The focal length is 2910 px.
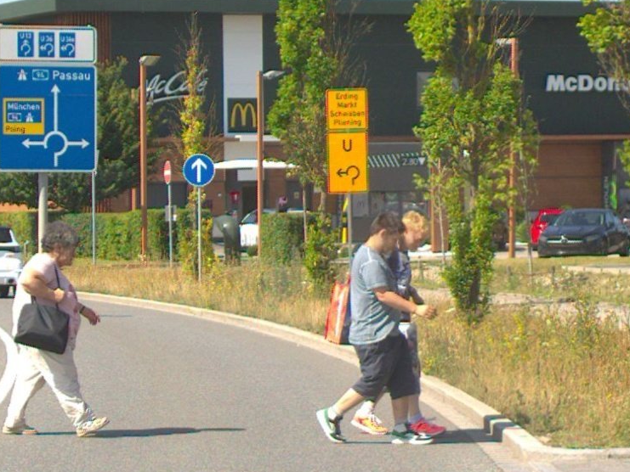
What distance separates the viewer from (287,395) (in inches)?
974

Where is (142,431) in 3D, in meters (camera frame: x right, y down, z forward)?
(-1.22, 1.37, 20.51)

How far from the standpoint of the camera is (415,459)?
1853cm

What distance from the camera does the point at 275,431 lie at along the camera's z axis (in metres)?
20.6

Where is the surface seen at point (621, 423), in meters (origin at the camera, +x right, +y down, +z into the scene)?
(2.16, 1.31, 20.58)

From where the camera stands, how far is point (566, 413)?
20.9 meters

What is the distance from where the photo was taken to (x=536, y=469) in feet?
59.0

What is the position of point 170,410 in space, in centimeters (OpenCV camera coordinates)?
(-113, 136, 2287)

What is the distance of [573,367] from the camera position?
23.3 metres

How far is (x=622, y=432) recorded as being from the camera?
20.3 m

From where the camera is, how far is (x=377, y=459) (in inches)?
729

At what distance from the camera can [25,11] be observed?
70241mm
